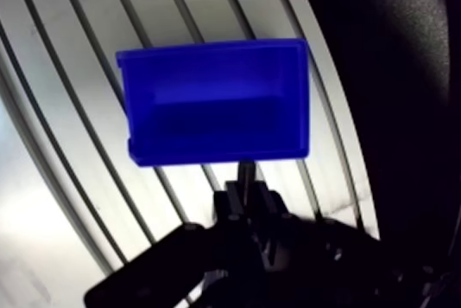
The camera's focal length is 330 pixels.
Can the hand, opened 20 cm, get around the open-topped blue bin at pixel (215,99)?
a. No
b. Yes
b. Yes
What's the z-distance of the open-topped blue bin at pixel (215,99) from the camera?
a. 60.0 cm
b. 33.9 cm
b. 33.9 cm
